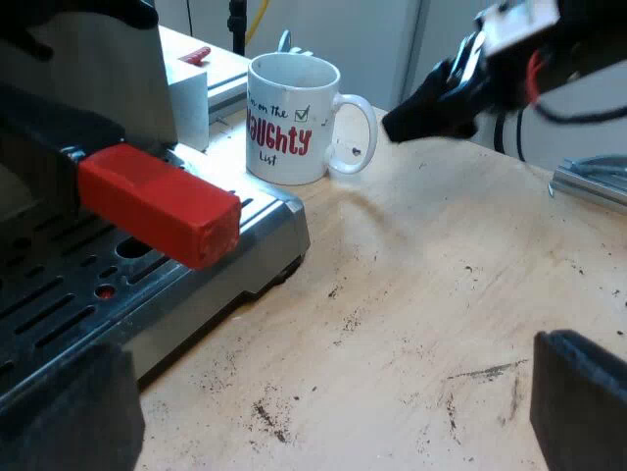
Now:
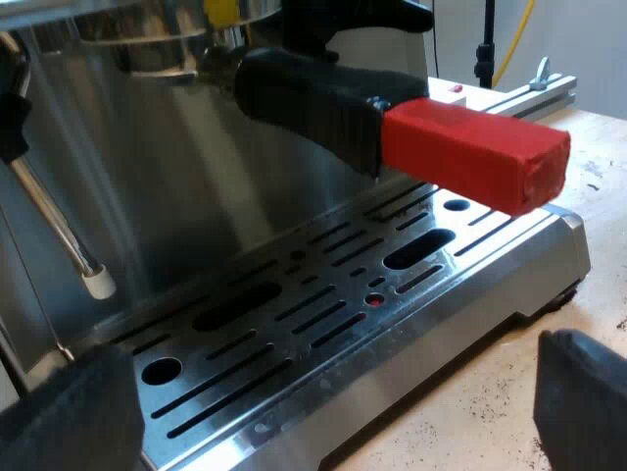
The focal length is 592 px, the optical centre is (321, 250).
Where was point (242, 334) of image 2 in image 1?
out of view
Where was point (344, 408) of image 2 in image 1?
hidden
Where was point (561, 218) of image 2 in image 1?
[285, 203]
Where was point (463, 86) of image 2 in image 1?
[211, 49]
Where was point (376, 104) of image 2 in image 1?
[70, 154]
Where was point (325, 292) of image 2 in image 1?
[53, 285]
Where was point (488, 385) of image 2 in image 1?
[218, 358]
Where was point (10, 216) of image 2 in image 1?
out of view
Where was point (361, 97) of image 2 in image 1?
[56, 146]
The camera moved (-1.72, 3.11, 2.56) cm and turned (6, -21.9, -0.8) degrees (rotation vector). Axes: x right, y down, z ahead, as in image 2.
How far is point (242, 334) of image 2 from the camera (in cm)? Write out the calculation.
Same point in image 1: out of view, so can't triangulate
Depth by eye ≈ 30.4 cm
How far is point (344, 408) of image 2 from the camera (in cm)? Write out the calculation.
Same point in image 1: hidden, so can't triangulate
Depth by eye ≈ 27.5 cm
